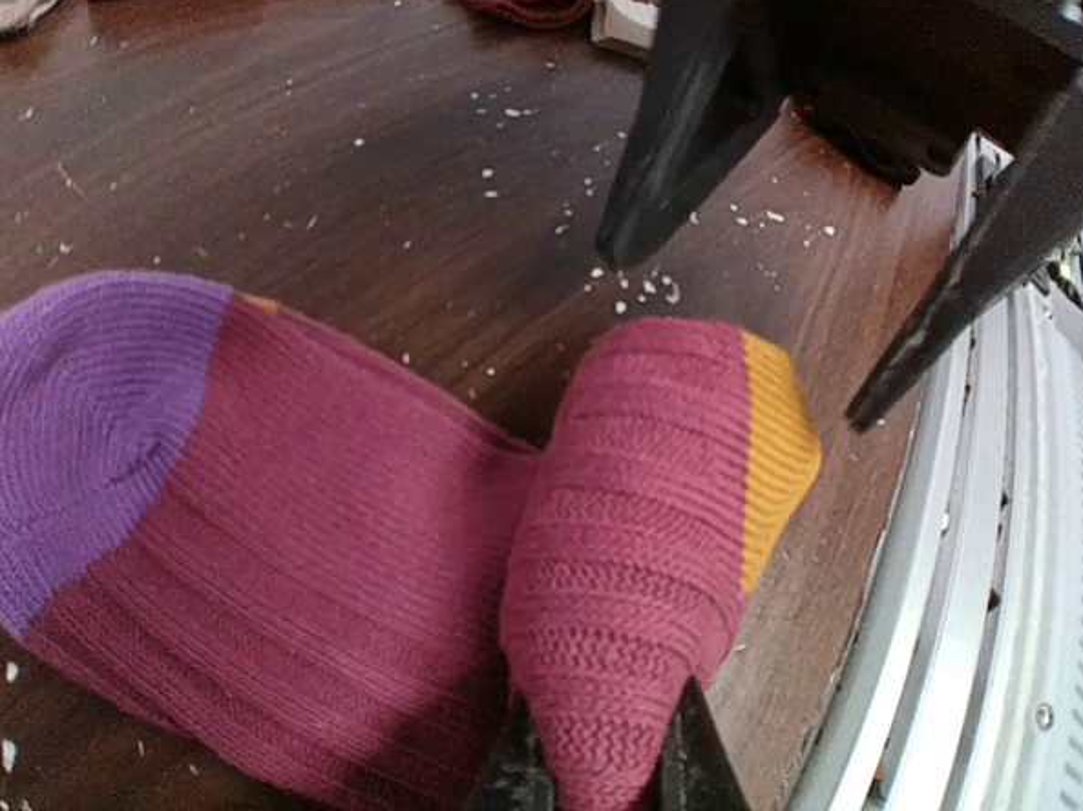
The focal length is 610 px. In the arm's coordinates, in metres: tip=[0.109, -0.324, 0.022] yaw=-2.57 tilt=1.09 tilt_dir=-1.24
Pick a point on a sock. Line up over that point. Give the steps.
Sock: at (680, 464)
Spot straight below the gripper: (605, 703)
Error right in the picture ≈ -0.002 m
Error up in the picture ≈ 0.031 m
Picture right, in the arm's axes = (cos(yaw), sin(yaw)) = (cos(-2.57), sin(-2.57)) = (-0.841, -0.541)
Picture up, in the arm's axes = (-sin(yaw), cos(yaw)) = (0.541, -0.841)
Move = error right · picture right + error up · picture up = -0.002 · (-0.841, -0.541) + 0.031 · (0.541, -0.841) = (0.018, -0.025) m
Goal = tip + move = (0.109, -0.324) + (0.018, -0.025) = (0.127, -0.349) m
Length of the move = √(0.018² + (-0.025)²) = 0.031 m
Lined up to begin with (within 0.02 m)? 0.031 ≥ 0.02, so no
